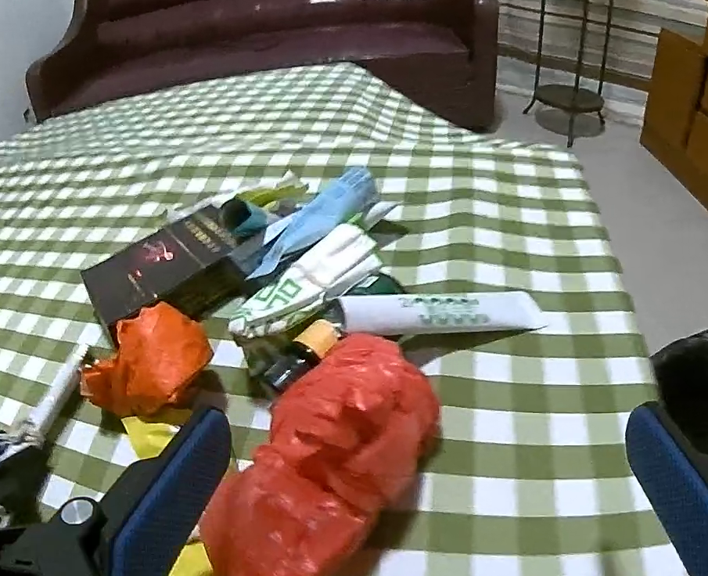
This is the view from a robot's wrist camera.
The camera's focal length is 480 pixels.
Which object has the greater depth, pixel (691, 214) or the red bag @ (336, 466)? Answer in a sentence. Checking pixel (691, 214) against the red bag @ (336, 466), the farther from the camera turns out to be pixel (691, 214).
